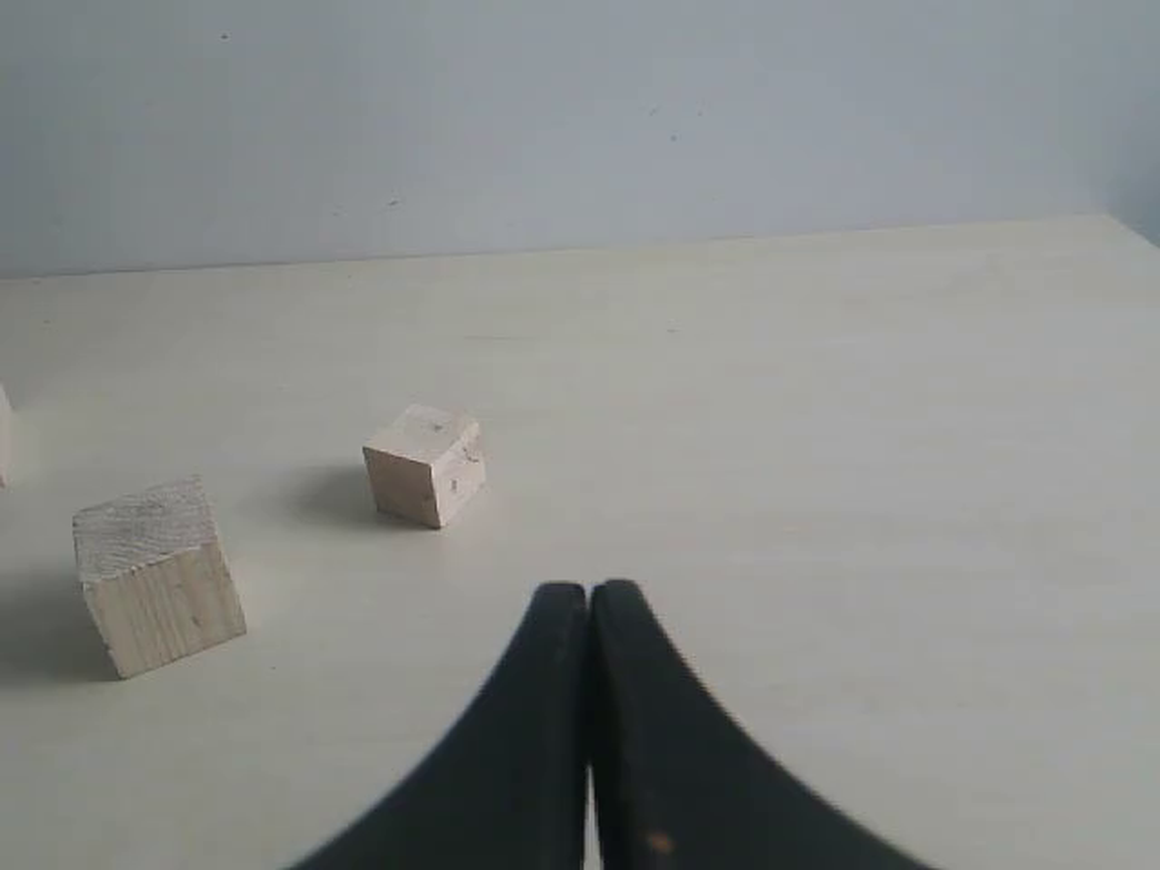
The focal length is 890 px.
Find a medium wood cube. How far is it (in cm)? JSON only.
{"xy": [156, 573], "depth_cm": 33.9}
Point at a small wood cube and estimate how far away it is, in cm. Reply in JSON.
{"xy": [426, 464], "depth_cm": 40.0}
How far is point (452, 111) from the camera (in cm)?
63.8
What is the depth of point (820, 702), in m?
0.33
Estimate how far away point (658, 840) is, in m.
0.06
